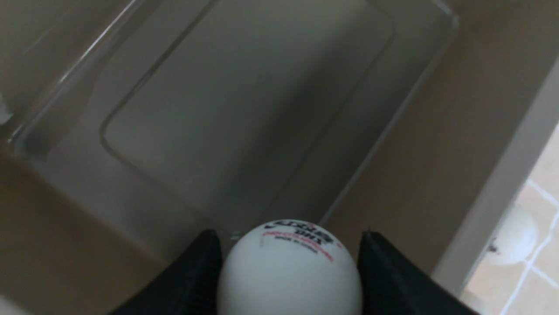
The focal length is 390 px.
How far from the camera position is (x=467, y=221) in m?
0.151

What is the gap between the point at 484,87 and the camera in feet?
0.667

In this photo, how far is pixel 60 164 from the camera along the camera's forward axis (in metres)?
0.211

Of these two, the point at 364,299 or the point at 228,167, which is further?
the point at 228,167

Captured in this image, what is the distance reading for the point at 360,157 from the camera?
24.4 centimetres

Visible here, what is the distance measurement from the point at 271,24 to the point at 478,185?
15.6 cm

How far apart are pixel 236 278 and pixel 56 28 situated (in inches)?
6.84

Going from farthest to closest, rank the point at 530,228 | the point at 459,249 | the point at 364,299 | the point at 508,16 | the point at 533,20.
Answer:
the point at 530,228, the point at 508,16, the point at 533,20, the point at 459,249, the point at 364,299

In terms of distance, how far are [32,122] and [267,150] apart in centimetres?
12.8

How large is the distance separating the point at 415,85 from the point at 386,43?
33mm

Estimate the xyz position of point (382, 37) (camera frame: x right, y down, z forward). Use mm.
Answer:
(67, -82, 260)

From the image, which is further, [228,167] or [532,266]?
[532,266]

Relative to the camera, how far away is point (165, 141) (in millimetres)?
223

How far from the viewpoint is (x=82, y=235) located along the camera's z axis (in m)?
0.180

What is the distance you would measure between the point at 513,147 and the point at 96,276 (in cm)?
17.5

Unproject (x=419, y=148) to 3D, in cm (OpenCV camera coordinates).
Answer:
(7.4, -0.7, 21.2)

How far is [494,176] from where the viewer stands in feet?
0.514

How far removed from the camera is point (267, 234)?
0.104m

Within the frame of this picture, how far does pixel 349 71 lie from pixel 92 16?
6.00 inches

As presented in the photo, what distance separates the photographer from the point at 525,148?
0.162 metres

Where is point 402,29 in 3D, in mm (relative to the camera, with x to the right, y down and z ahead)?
(81, -89, 264)

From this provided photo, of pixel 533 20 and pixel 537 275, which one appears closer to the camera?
pixel 533 20

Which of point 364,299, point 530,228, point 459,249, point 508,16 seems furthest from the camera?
point 530,228
